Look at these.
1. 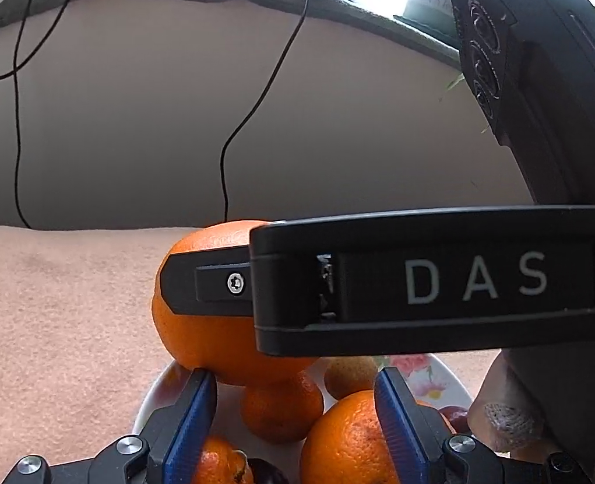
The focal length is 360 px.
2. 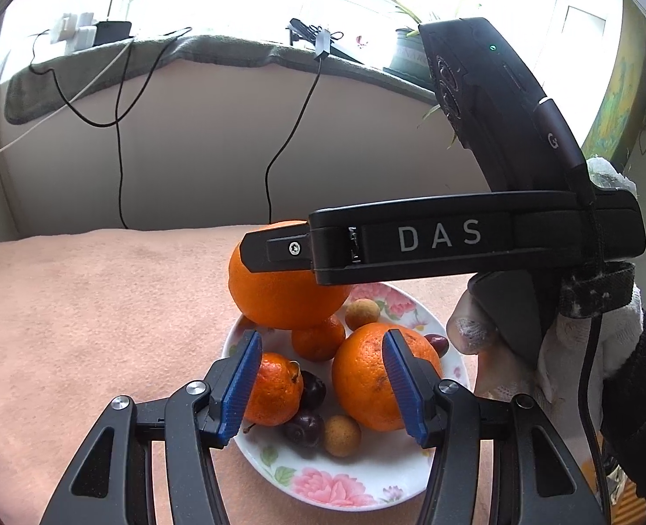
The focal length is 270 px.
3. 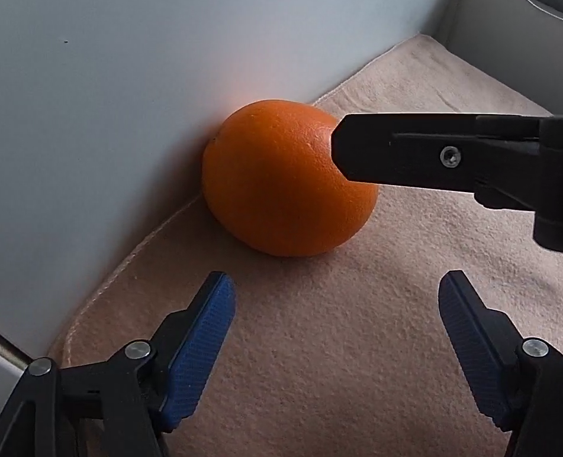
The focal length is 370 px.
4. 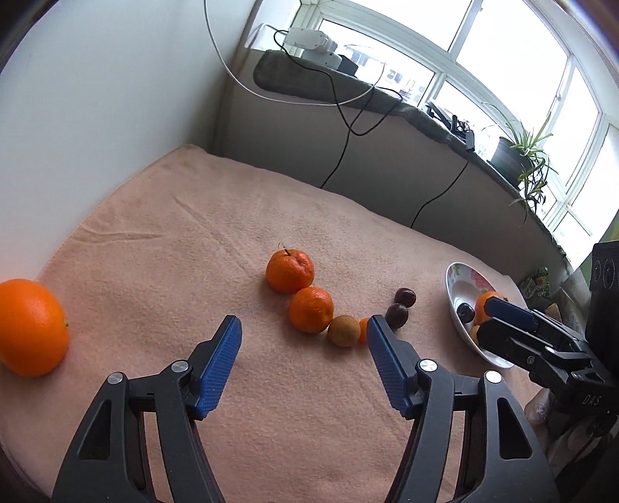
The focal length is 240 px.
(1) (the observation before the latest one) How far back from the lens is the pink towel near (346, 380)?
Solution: I'd estimate 13.1 centimetres.
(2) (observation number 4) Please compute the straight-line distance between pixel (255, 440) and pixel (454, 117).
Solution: Around 69.2 centimetres, point to point.
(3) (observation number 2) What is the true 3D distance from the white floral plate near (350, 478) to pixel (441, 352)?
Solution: It comes to 11.4 centimetres.
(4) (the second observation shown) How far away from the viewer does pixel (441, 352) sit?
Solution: It's about 18.5 centimetres away.
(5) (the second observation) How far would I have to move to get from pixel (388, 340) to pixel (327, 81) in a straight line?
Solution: I'd say 36.0 centimetres.
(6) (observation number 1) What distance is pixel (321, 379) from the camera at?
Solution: Looks like 17.1 centimetres.
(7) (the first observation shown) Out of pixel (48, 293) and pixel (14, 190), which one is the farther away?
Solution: That would be pixel (14, 190).
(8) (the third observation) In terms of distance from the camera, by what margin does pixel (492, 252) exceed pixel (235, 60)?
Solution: 5.0 centimetres, approximately.
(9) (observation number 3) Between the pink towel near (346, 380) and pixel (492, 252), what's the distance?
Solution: Looks like 11.7 centimetres.
